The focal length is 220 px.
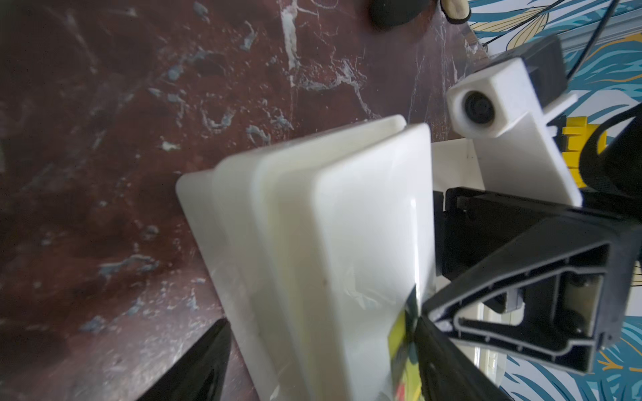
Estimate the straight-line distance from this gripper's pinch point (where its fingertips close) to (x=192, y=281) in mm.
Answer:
72

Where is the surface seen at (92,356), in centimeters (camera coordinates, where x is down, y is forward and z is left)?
(6.2, 9.4, 9.6)

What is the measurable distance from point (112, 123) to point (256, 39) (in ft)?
0.287

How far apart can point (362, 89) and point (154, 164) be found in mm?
175

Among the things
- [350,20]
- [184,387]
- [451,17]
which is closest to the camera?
[184,387]

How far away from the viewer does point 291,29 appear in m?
0.152

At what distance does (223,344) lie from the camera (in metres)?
0.089

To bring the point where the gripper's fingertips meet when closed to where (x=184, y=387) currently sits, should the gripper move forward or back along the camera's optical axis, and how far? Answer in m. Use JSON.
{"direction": "back", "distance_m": 0.031}

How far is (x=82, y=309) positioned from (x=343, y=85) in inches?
7.96

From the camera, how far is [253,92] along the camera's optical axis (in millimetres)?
136

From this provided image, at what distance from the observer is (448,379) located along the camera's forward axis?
0.070 metres

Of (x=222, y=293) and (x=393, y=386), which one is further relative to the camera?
(x=222, y=293)

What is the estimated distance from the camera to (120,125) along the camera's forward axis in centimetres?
9.6

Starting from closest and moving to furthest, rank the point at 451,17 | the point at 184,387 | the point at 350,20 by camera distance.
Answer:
the point at 184,387 < the point at 350,20 < the point at 451,17

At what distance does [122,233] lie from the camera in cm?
9.9

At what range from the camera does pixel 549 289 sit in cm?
10.4

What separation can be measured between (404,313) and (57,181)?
0.144 metres

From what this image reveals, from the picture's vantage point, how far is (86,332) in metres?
0.092

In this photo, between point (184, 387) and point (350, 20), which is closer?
point (184, 387)

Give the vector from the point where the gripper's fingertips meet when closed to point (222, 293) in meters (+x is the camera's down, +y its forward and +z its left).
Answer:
(-0.002, 0.030, 0.054)

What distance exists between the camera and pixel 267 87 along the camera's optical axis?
14.2 cm

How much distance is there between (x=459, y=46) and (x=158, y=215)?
1.601 feet

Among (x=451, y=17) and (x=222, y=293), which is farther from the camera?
(x=451, y=17)

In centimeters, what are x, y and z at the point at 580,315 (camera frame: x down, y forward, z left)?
(4.9, 10.1, -11.7)

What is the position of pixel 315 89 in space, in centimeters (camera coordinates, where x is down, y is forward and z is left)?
(-7.8, 16.9, 0.4)

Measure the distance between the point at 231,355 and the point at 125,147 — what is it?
0.120 meters

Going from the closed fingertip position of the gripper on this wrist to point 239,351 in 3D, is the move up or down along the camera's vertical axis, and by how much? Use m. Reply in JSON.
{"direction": "down", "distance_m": 0.038}
